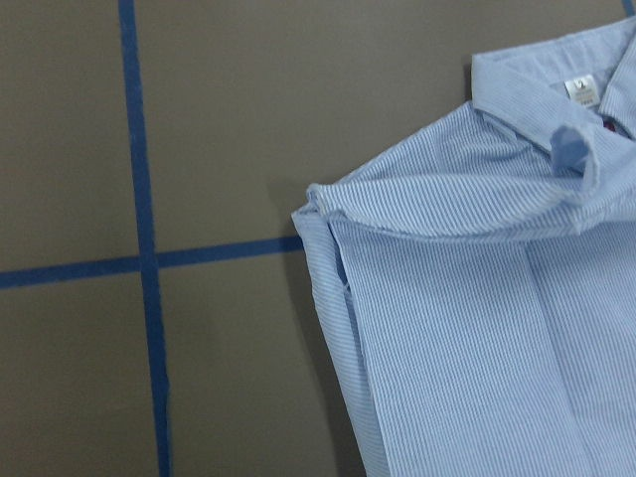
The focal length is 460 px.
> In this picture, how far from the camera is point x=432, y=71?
33.4 cm
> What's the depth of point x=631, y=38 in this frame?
36.8 cm
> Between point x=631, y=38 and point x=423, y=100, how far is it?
19.2 cm
